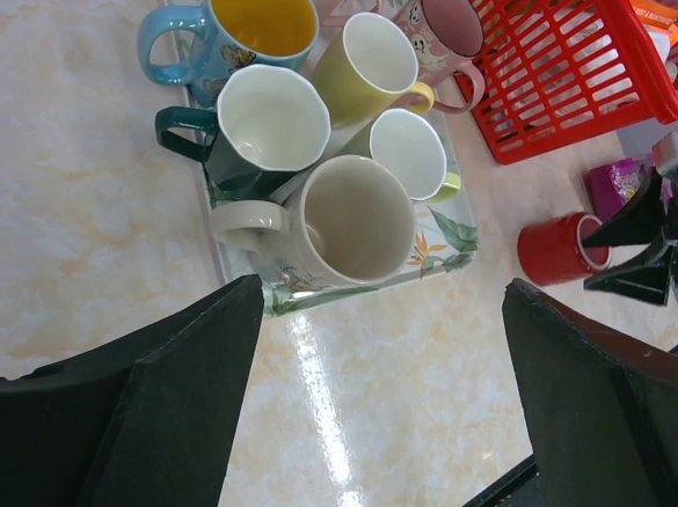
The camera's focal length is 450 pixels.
Operator: A list of the two items meant to run from right to left was accidentally written left to right. Which item heads that mistaken list, the pink mug @ (438, 20) or the dark green mug @ (267, 132)?
Robot: The dark green mug
Operator: A gripper heading camera-right to come level with the dark green mug @ (267, 132) halts here. Which error is this, stopped short or overshot?
Robot: Overshot
